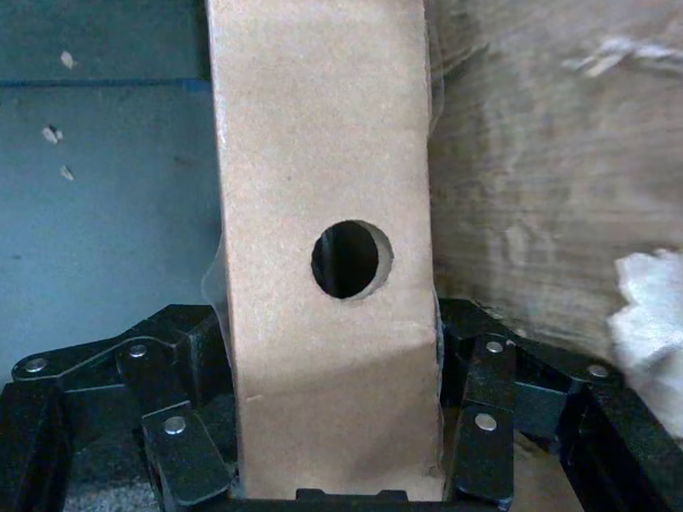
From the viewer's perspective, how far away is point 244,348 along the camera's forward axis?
113mm

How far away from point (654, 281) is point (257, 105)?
92mm

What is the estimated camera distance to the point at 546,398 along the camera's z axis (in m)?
0.111

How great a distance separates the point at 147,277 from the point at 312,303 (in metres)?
0.193

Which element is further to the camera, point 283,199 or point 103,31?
point 103,31

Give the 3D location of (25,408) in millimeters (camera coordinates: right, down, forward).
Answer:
(-59, 29, 86)

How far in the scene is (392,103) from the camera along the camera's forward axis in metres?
0.120

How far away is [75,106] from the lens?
0.256 metres

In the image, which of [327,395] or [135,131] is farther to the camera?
[135,131]

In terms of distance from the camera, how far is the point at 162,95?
267 mm

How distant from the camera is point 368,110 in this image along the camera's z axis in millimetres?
118

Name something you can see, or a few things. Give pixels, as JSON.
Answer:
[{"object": "box", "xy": [325, 249]}]

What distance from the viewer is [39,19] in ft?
0.758

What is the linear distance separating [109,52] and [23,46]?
4.0 cm

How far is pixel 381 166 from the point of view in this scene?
120 millimetres

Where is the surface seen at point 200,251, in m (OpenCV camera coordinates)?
(-0.084, -0.003, 0.285)

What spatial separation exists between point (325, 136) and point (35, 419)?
84 mm
